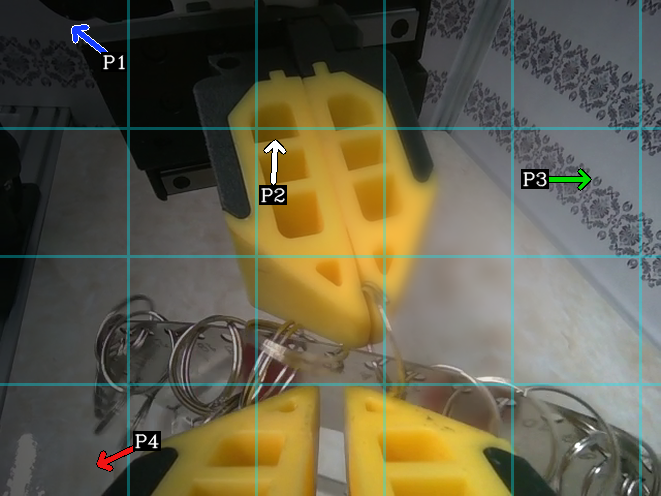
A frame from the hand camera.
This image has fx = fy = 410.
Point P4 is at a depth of 12.4in.
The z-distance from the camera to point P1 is 23.0in.
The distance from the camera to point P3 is 24.6in.
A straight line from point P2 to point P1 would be 26.8in long.
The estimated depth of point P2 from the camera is 3.6in.
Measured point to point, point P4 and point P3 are 28.2in apart.
